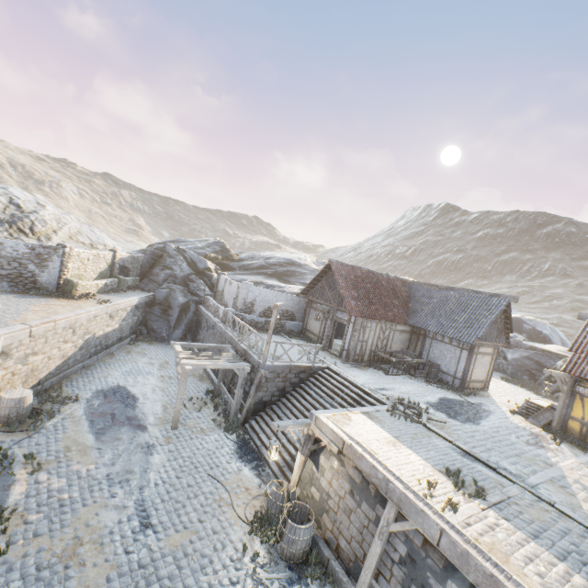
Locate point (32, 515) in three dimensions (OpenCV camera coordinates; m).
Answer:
(-7.07, 6.00, 7.95)

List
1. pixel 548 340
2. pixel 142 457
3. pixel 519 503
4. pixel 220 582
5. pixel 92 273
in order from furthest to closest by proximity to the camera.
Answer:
pixel 548 340 → pixel 92 273 → pixel 142 457 → pixel 519 503 → pixel 220 582

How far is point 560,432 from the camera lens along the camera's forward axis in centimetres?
1342

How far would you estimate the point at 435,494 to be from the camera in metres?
7.46

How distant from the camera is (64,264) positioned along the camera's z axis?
18.3 metres

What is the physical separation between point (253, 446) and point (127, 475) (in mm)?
4976

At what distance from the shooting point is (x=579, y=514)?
7.96 metres

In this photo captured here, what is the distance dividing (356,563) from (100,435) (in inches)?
402

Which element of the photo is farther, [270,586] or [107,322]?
[107,322]

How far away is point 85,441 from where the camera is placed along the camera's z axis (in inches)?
438

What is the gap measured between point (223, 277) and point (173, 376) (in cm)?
956

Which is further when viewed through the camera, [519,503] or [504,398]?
[504,398]

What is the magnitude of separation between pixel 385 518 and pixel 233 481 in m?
5.75

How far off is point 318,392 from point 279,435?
109 inches

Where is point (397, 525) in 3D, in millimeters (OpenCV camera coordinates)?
(2524, 5665, 7180)

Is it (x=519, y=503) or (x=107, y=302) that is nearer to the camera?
(x=519, y=503)

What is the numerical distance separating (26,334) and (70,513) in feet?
24.3

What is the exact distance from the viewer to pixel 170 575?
726cm

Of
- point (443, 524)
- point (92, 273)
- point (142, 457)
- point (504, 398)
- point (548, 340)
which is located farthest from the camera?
point (548, 340)

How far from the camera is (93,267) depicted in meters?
21.7

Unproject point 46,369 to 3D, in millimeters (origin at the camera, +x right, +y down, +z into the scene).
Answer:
(-11580, 3545, 13750)

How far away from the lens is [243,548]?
27.1 ft

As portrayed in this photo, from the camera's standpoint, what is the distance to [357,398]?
1359 cm
